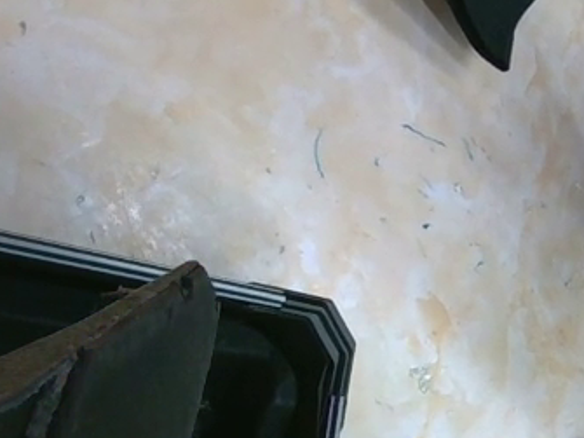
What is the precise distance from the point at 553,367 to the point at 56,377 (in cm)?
29.6

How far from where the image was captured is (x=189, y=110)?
0.268 meters

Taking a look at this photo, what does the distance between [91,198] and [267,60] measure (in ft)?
0.272

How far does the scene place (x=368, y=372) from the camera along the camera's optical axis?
0.293 meters

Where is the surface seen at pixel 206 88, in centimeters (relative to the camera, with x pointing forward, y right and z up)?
(27.2, -2.9, 4.6)

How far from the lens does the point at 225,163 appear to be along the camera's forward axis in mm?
273

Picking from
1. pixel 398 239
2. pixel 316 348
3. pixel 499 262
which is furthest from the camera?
pixel 499 262

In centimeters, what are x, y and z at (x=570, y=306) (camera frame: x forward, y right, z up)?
(35.8, 13.8, -4.4)

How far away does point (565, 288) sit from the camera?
1.170 feet

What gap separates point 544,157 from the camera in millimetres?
359

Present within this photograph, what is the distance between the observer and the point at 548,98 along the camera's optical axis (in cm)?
36.5

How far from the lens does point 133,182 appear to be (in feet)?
0.840

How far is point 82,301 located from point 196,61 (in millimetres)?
101

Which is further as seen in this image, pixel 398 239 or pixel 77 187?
pixel 398 239

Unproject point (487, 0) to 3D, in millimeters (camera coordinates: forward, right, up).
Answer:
(301, 81, 91)

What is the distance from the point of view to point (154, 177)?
26.0 cm

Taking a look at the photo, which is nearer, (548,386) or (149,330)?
(149,330)

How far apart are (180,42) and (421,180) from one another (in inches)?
4.46

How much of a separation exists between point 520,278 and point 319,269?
11.0 centimetres

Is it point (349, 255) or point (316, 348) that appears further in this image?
point (349, 255)

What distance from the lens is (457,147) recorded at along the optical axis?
330mm

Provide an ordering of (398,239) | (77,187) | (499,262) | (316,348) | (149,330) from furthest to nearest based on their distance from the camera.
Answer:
(499,262), (398,239), (77,187), (316,348), (149,330)

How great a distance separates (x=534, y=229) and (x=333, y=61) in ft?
0.425
